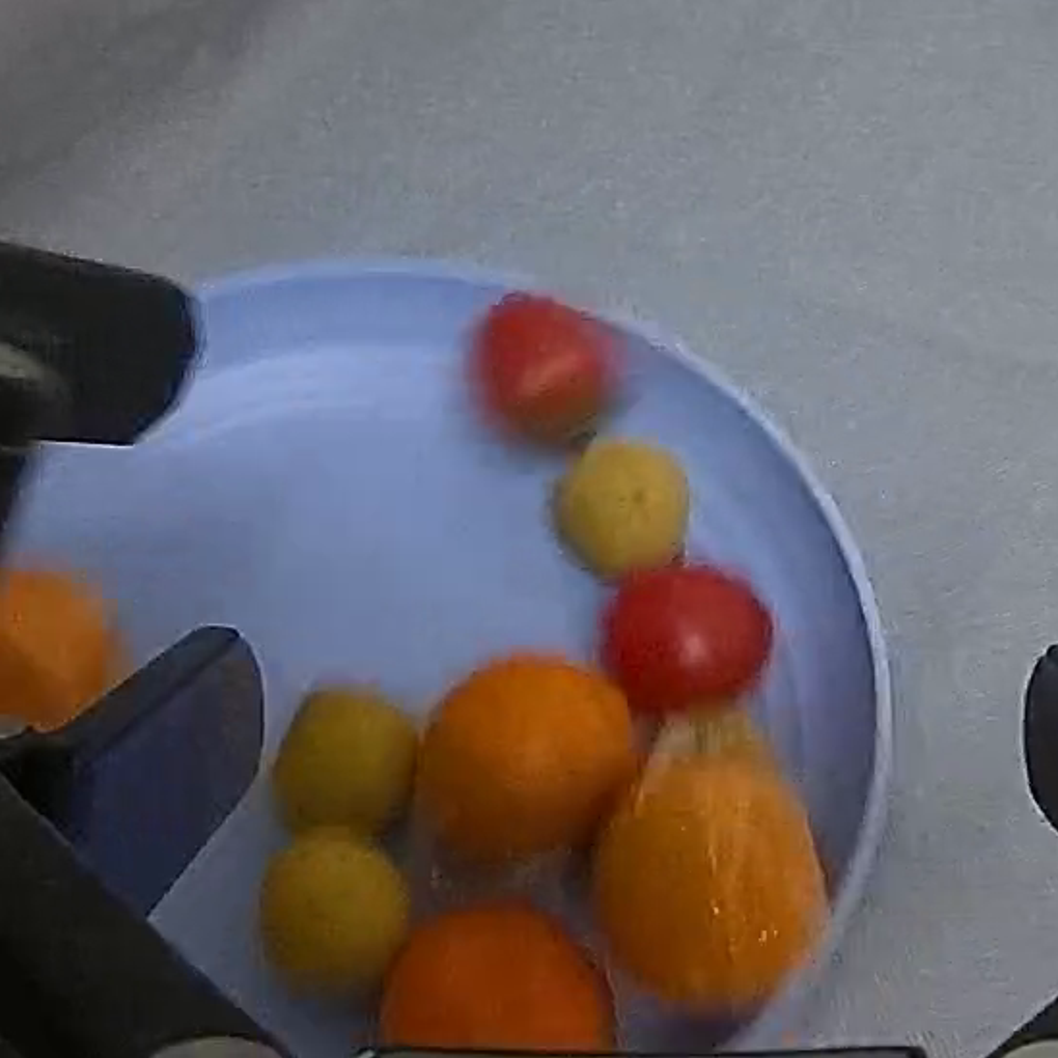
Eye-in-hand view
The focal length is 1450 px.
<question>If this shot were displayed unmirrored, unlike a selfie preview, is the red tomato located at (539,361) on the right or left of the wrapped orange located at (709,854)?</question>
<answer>left</answer>
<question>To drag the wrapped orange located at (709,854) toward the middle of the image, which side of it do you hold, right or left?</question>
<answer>left</answer>
